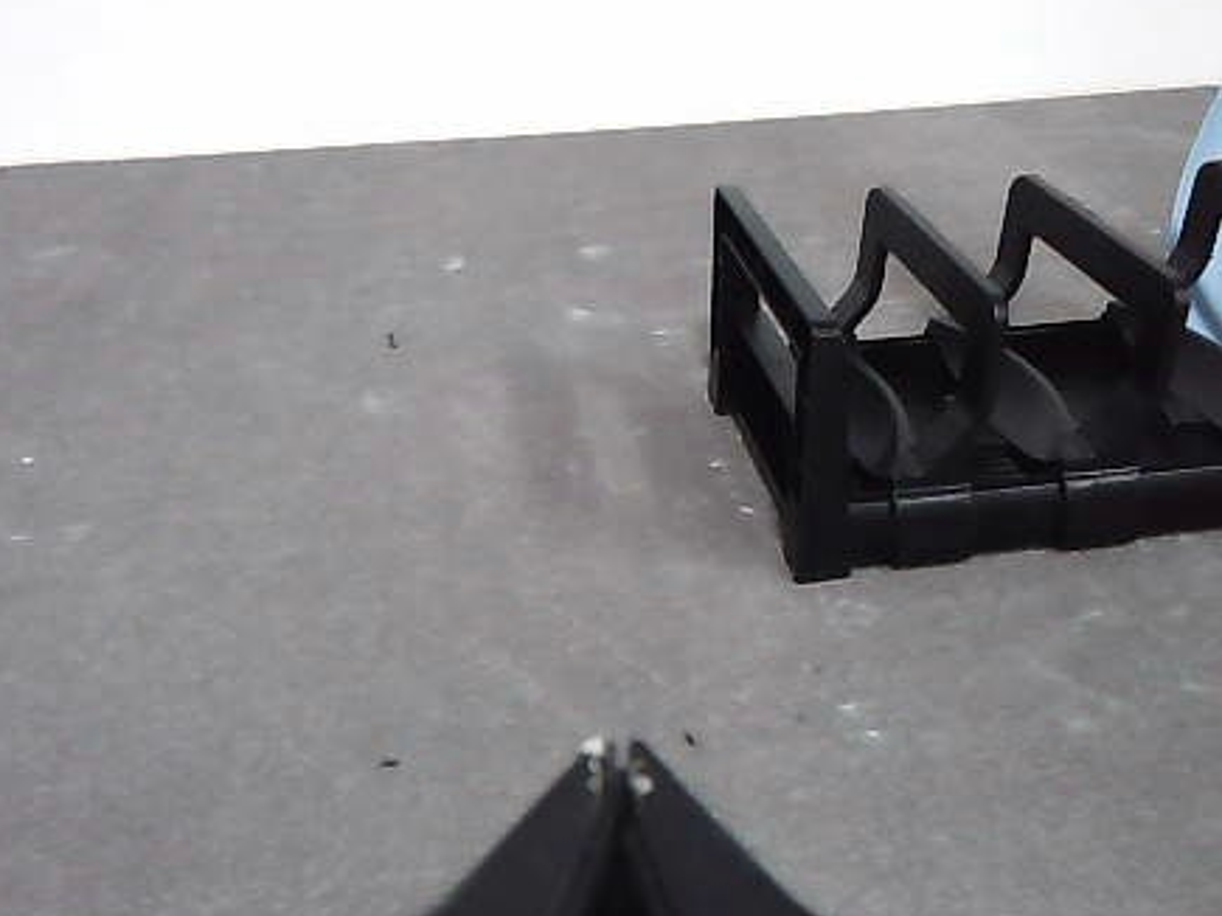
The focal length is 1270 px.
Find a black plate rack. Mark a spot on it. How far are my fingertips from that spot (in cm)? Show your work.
Where the fingertips would meet: pixel (616, 785), depth ≈ 13.3 cm
Black plate rack: pixel (979, 434), depth ≈ 37.2 cm
Forward = object depth − fingertip depth = 37.2 − 13.3 = 23.9 cm
Right of the fingertips ≈ 10.6 cm
Down from the fingertips ≈ -5.4 cm
Distance = √(forward² + right² + down²) = √(23.9² + 10.6² + (-5.4)²) = 26.7 cm
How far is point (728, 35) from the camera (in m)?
0.768
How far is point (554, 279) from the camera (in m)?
0.574
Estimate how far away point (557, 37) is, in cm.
75.3
